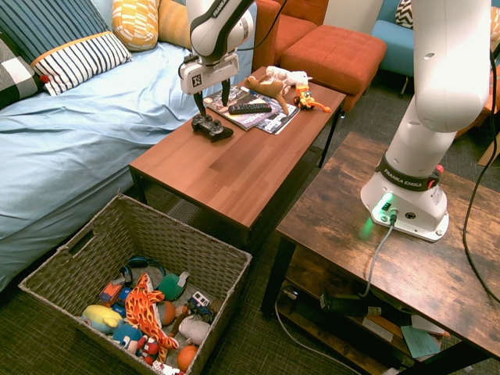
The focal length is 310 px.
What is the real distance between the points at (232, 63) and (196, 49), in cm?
22.9
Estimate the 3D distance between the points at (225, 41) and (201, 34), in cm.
5.4
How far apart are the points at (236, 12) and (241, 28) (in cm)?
10.7
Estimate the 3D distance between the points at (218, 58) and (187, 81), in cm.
16.1
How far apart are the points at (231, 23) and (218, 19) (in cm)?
3.1
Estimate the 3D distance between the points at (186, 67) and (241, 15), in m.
0.26
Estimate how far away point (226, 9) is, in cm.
63.3
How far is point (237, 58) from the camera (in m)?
0.92
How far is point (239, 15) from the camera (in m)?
0.63
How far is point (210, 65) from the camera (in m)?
0.86
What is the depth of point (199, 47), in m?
0.70
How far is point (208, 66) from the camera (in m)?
0.86
